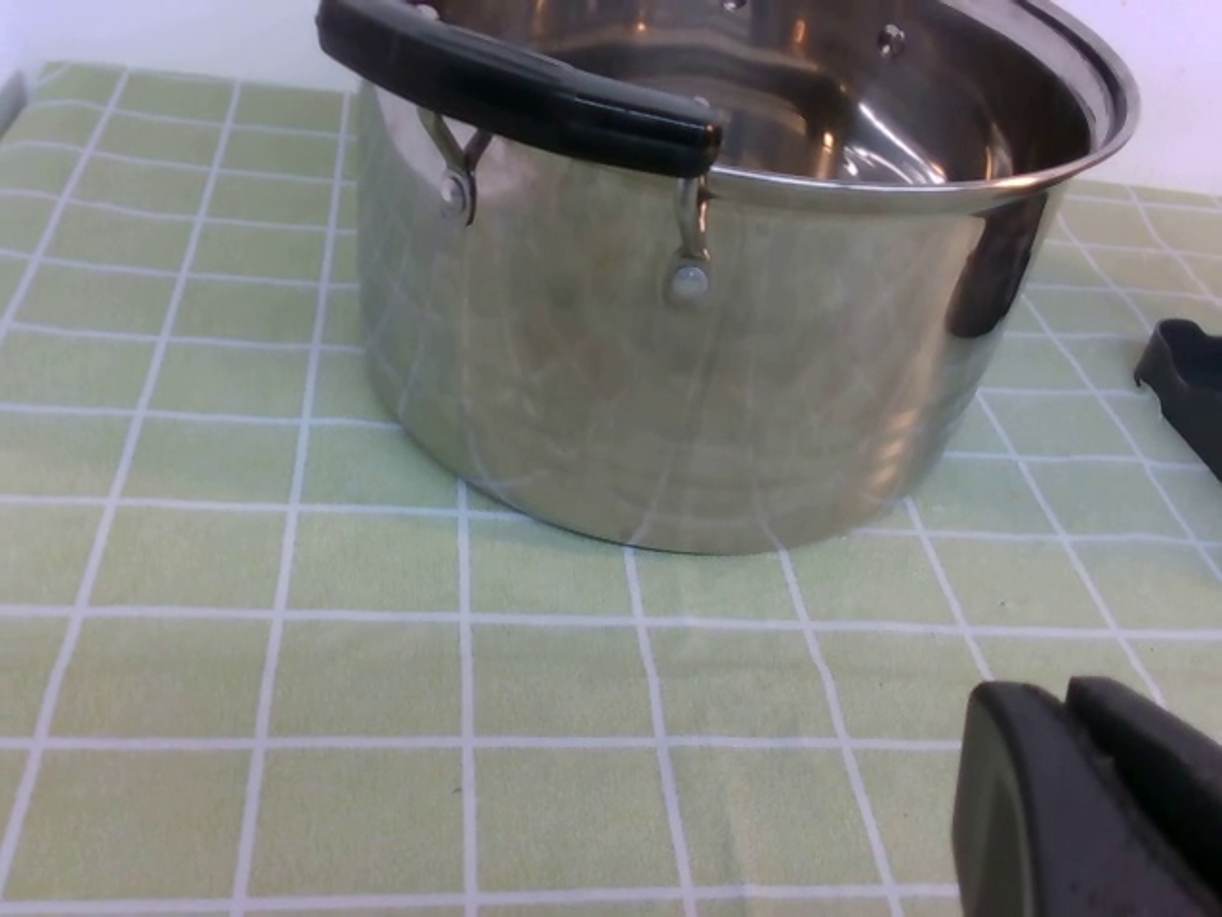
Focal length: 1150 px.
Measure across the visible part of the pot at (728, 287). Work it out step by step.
Real size ≈ 18.7 cm
Edge pixels: (359, 277), (1024, 277)
Size in the image = 1024 − 359 = 665 px
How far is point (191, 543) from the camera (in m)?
0.325
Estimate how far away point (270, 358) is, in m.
0.395
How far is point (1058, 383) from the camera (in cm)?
45.7
